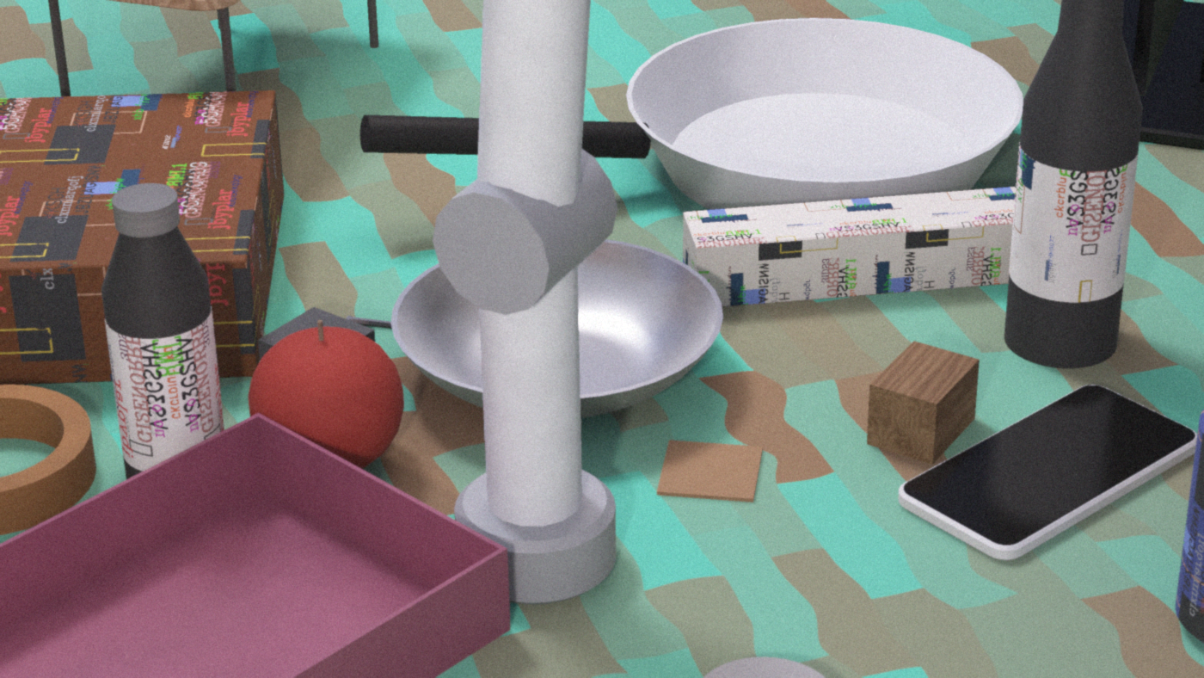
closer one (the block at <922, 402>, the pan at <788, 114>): The block.
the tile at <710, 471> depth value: 119.2 cm.
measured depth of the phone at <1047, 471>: 117.6 cm.
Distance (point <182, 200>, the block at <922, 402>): 41.4 cm.
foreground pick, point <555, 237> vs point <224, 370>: Point <555, 237>.
